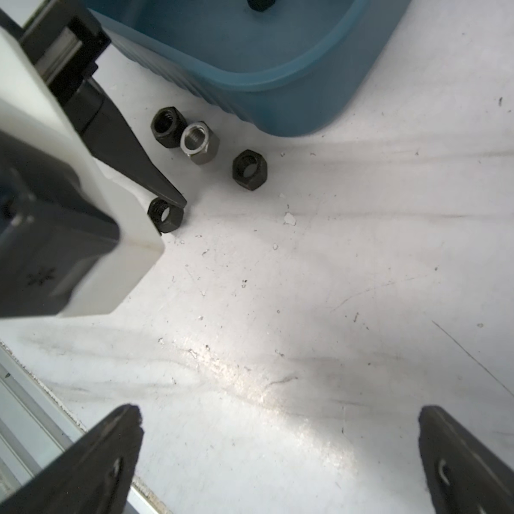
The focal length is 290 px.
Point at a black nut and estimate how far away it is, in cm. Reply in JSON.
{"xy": [249, 163], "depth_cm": 19.4}
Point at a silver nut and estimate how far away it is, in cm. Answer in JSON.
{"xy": [200, 141], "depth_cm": 20.9}
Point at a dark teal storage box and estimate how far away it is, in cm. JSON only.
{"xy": [234, 52], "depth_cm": 21.7}
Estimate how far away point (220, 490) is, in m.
0.166
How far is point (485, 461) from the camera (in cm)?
7.0
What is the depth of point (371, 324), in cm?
15.8
